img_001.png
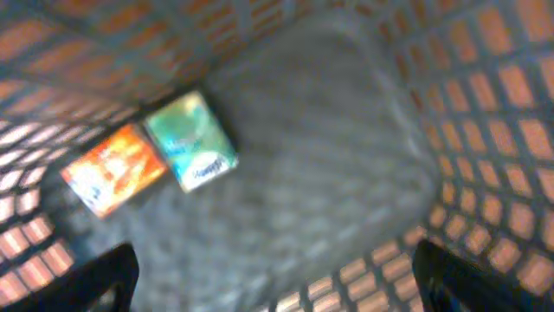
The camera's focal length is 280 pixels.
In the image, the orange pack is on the left.
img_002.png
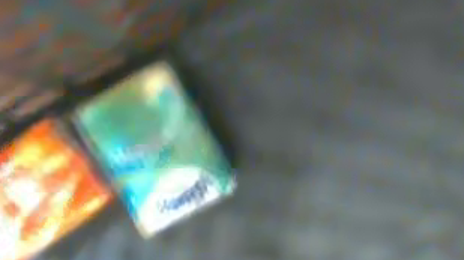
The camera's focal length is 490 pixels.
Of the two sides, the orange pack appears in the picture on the left.
